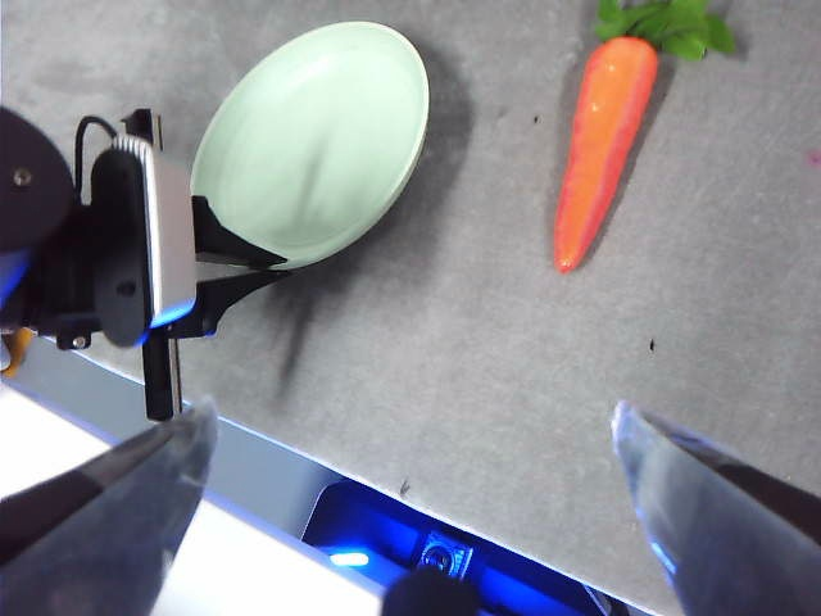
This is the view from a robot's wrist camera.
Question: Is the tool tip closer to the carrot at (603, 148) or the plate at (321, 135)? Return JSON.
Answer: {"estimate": "carrot"}

